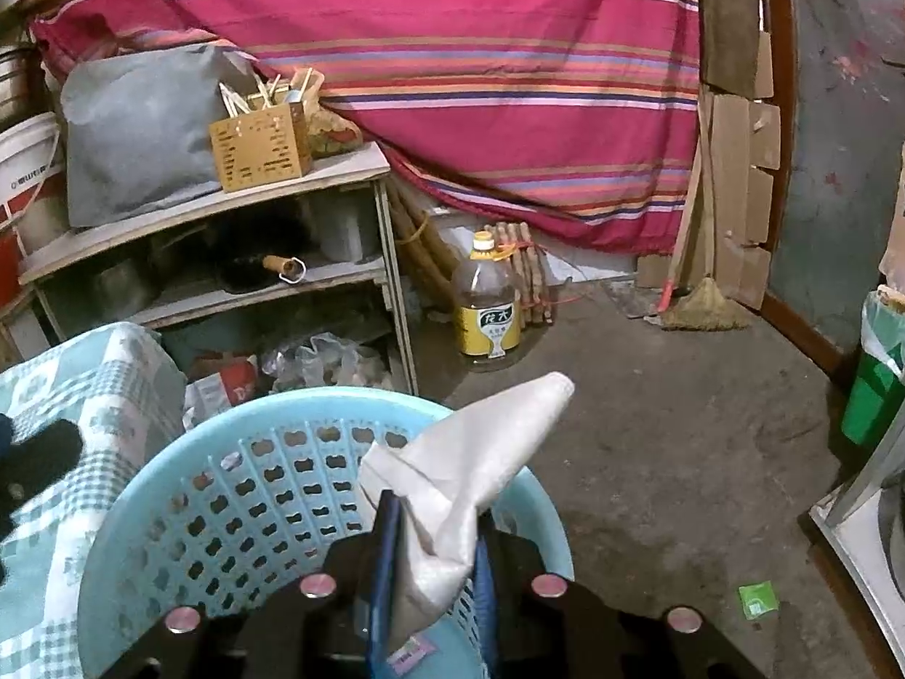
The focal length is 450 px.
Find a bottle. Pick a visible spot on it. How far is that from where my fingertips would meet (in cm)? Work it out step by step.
Where the fingertips would meet: at (434, 507), depth ≈ 12.9 cm
Bottle: at (487, 308), depth ≈ 102.1 cm
Ahead = object depth - fingertip depth = 102.1 - 12.9 = 89.2 cm
Right of the fingertips ≈ 12.9 cm
Down from the fingertips ≈ -21.1 cm
Total distance = √(ahead² + right² + down²) = √(89.2² + 12.9² + (-21.1)²) = 92.6 cm
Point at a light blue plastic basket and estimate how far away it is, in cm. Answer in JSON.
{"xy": [240, 509], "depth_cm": 28.7}
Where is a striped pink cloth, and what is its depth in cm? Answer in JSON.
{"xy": [520, 56], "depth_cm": 85.4}
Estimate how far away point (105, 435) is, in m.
0.30
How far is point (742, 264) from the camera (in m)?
1.18
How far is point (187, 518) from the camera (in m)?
0.25
